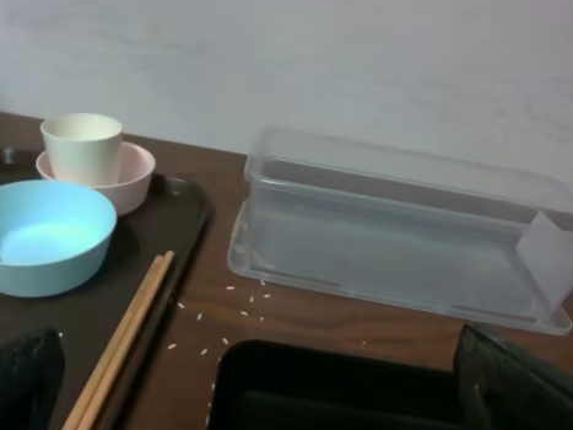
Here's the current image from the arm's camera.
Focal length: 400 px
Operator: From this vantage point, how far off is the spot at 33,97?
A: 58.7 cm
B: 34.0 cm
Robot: A
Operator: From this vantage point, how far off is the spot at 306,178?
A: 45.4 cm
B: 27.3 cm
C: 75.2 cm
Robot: A
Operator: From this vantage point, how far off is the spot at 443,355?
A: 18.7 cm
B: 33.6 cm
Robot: B
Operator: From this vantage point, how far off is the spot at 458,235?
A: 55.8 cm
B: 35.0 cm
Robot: B
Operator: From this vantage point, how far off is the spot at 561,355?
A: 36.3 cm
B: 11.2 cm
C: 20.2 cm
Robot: A
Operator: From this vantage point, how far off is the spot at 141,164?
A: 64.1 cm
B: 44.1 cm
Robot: B
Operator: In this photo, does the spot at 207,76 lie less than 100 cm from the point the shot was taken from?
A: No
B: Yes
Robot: B
